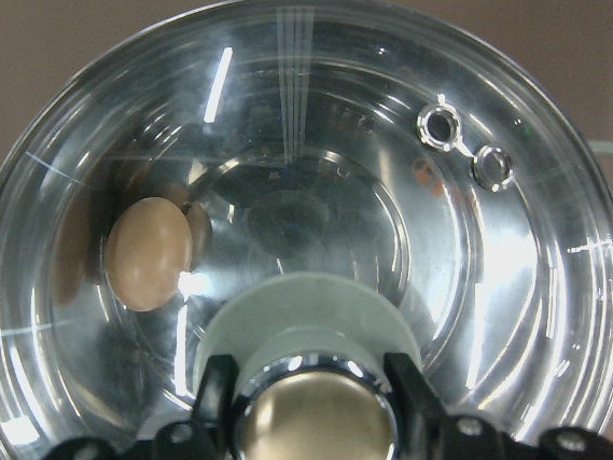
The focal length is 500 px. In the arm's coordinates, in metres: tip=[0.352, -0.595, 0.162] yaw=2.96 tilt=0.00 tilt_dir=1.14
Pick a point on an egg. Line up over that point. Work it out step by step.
Egg: pixel (150, 239)
Going straight down, the gripper lands at: (307, 381)
Gap right in the image ~ -0.070 m
Gap up in the image ~ 0.032 m
Image right, in the arm's axes = (cos(yaw), sin(yaw)) = (cos(2.96), sin(2.96)) = (-0.984, 0.181)
Image up, in the arm's axes = (-sin(yaw), cos(yaw)) = (-0.181, -0.984)
Move = gap right * image right + gap up * image up = -0.070 * (-0.984, 0.181) + 0.032 * (-0.181, -0.984) = (0.063, -0.044) m
Goal = tip + move = (0.352, -0.595) + (0.063, -0.044) = (0.415, -0.639) m
Length of the move = sqrt(0.063**2 + (-0.044)**2) = 0.077 m
Lined up before the move (within 0.02 m)? 0.077 >= 0.02, so no
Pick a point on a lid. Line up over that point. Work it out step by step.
Lid: pixel (367, 193)
Going straight down, the gripper lands at: (307, 381)
Gap right in the image ~ 0.040 m
Gap up in the image ~ 0.049 m
Image right, in the arm's axes = (cos(yaw), sin(yaw)) = (cos(2.96), sin(2.96)) = (-0.984, 0.181)
Image up, in the arm's axes = (-sin(yaw), cos(yaw)) = (-0.181, -0.984)
Move = gap right * image right + gap up * image up = 0.040 * (-0.984, 0.181) + 0.049 * (-0.181, -0.984) = (-0.048, -0.041) m
Goal = tip + move = (0.352, -0.595) + (-0.048, -0.041) = (0.304, -0.636) m
Length of the move = sqrt((-0.048)**2 + (-0.041)**2) = 0.063 m
Lined up before the move (within 0.02 m)? 0.063 >= 0.02, so no
